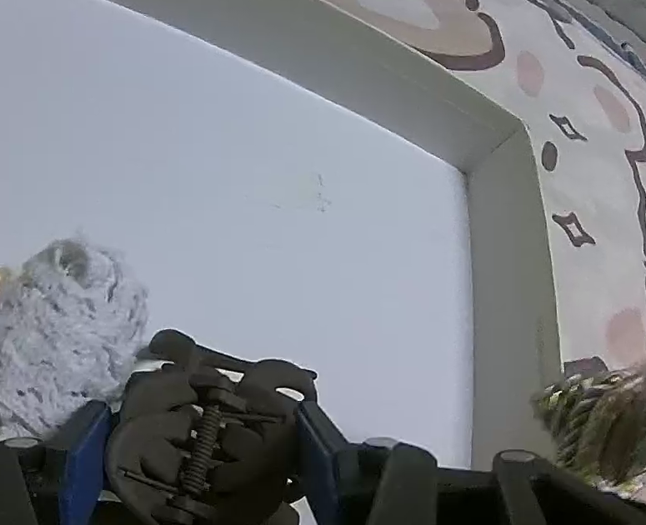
Question: i need the depth for the point at (456, 418)
Report lengths in mm. No need to be exact. Tell me briefly.
Answer: Somewhere near 265 mm.

Question: Give me the depth of the point at (601, 452). Report lengths in mm. No need to be exact. Tell me briefly.
Answer: About 176 mm.

Question: Taking depth into account, what's the distance between the point at (300, 147) and the point at (601, 452)? Report lengths in mm. No need to be exact. Tell me briefly.
Answer: Best guess: 187 mm.

Question: Depth of the point at (300, 147) from the viewer? Report lengths in mm. No need to be exact. Tell me briefly.
Answer: The depth is 288 mm.

